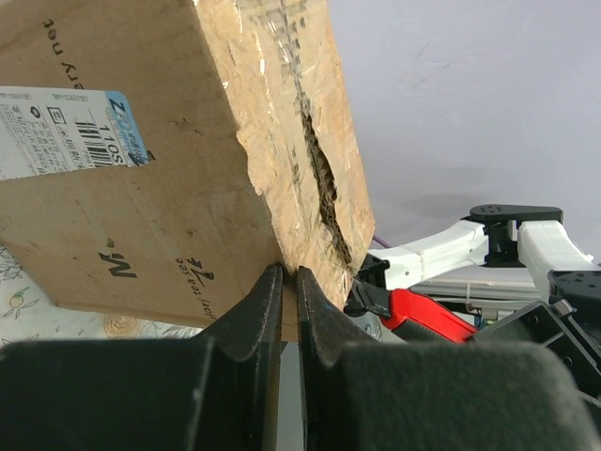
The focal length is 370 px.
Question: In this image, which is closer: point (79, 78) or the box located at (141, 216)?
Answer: Point (79, 78)

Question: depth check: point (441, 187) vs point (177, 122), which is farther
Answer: Point (441, 187)

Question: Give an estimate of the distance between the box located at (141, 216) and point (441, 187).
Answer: Roughly 0.655 m

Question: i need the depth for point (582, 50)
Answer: Roughly 0.515 m

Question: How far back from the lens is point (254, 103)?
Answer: Roughly 0.117 m

